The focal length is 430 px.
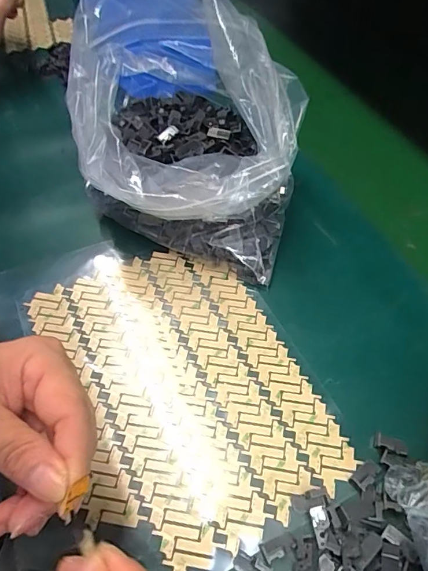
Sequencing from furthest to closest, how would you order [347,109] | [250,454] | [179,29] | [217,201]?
1. [347,109]
2. [179,29]
3. [217,201]
4. [250,454]

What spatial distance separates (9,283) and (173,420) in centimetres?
18.3

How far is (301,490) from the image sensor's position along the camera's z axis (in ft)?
0.853

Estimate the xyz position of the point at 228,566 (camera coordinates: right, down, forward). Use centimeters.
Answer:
(0.8, 15.9, 23.9)

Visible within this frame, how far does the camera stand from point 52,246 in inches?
15.58

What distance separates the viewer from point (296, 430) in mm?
281

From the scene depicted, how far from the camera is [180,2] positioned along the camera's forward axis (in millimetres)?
338

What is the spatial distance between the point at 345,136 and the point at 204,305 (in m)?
0.279

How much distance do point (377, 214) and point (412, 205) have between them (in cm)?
4.7

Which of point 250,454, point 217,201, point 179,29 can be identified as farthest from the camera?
point 179,29

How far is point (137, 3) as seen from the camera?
1.143 ft

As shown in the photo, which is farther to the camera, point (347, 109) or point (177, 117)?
point (347, 109)

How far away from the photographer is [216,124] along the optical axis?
405 mm

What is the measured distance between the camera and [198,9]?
1.108ft

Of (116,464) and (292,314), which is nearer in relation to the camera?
(116,464)

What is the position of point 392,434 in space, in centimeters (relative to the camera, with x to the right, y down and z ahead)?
(11.9, 9.9, 27.6)

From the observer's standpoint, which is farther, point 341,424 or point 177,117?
point 177,117

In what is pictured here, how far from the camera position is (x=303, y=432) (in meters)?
0.281

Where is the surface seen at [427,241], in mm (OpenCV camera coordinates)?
(204, -42, 400)

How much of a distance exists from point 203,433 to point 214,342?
0.229 ft

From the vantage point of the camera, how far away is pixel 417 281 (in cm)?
35.9

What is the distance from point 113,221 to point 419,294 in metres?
0.278

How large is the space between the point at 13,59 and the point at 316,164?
1.392ft
